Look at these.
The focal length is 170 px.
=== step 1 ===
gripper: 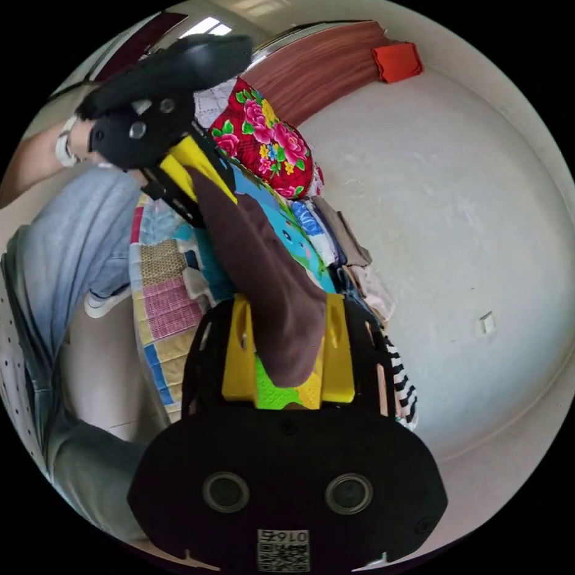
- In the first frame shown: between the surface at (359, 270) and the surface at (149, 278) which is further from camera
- the surface at (359, 270)
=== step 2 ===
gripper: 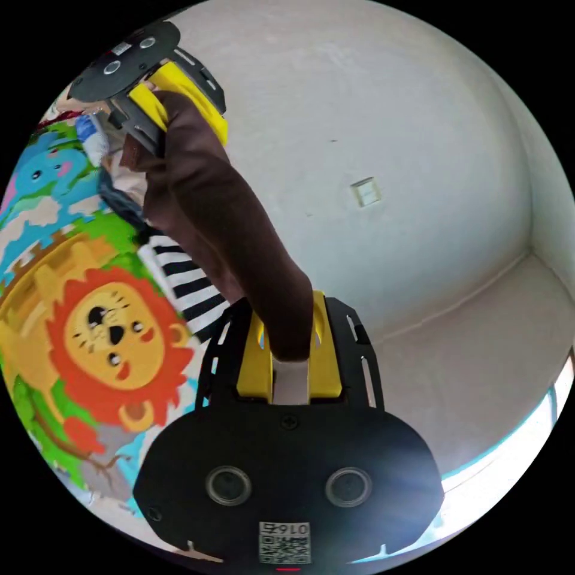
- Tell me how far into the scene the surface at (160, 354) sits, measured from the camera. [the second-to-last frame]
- 0.153 m
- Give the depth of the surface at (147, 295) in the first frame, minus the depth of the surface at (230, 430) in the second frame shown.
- 0.135 m
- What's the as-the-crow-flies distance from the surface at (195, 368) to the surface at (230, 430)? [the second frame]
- 0.531 m
